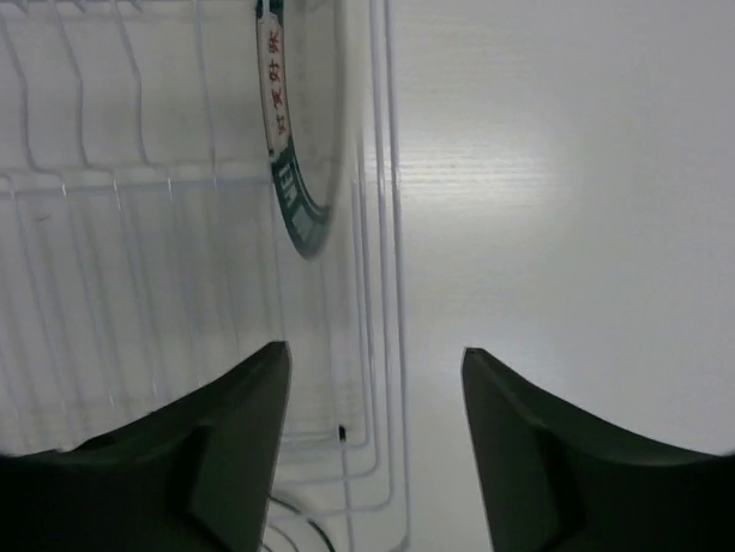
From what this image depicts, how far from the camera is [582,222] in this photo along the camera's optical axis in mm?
338

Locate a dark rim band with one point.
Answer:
(295, 199)

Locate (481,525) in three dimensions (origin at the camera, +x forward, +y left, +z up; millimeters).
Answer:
(392, -97, -212)

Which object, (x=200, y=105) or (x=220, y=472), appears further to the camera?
(x=200, y=105)

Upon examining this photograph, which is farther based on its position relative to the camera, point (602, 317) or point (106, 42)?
point (602, 317)

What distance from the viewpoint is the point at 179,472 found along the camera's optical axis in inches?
2.62

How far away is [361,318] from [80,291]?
0.193 metres

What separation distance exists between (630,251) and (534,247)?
0.248 feet

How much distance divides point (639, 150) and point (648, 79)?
4.7 centimetres

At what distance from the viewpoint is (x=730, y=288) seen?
35.9 centimetres

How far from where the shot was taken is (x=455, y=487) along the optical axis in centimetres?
38.1

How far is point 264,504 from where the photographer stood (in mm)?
115

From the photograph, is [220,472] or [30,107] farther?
[30,107]

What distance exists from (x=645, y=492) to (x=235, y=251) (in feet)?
0.998

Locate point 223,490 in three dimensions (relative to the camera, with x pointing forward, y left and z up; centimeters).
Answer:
(8.5, 2.6, -3.9)

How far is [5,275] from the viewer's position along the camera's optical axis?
12.47 inches

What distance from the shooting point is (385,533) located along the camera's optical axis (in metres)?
0.387

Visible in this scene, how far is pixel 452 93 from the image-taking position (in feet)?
1.021
